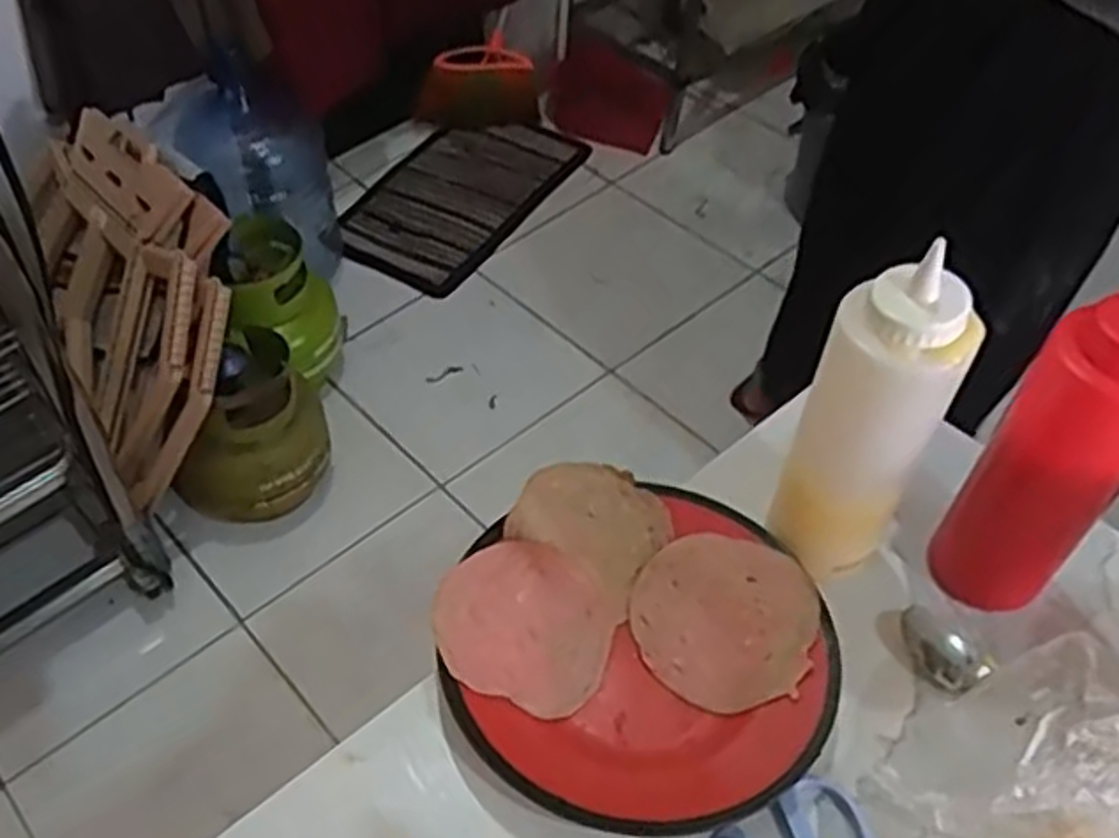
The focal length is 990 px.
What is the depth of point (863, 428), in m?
0.50
